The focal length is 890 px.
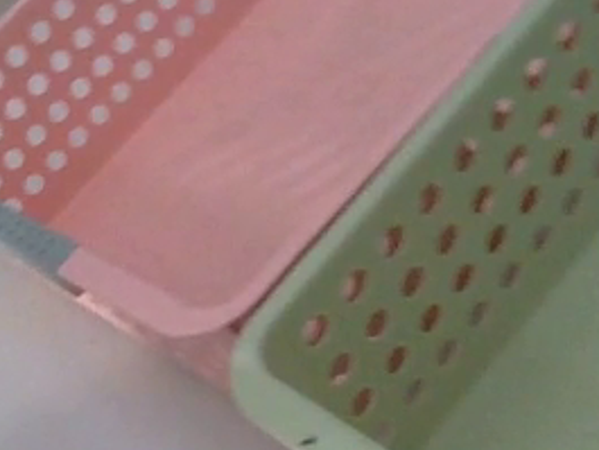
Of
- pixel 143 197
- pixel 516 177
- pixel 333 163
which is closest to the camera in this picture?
pixel 516 177

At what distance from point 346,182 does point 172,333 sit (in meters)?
0.056

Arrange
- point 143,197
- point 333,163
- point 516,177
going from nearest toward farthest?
point 516,177, point 333,163, point 143,197

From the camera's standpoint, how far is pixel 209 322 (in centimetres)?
20.9

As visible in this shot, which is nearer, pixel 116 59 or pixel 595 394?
pixel 595 394

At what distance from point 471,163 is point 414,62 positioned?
14.8 centimetres

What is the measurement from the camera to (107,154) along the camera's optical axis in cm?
41.0

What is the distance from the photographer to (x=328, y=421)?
0.178m

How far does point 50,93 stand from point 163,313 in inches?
7.83

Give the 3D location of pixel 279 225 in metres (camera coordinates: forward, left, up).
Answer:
(0.342, 0.008, 0.000)

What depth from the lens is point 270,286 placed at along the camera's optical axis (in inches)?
8.30

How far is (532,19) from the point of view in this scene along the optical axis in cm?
23.8

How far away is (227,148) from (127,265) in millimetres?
68

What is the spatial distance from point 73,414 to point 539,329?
0.165 metres

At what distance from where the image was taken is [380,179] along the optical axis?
0.220 m

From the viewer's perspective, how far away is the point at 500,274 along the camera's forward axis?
25.9 cm

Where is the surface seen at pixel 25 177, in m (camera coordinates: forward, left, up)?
(0.383, 0.120, 0.021)

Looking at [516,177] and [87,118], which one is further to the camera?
[87,118]

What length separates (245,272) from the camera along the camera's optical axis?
331 millimetres

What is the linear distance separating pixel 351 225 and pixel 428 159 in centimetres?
2.6

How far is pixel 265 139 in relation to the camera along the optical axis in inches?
14.94

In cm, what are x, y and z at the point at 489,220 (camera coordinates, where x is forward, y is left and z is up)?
(24.8, -4.9, 0.0)

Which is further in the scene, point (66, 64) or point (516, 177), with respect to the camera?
point (66, 64)
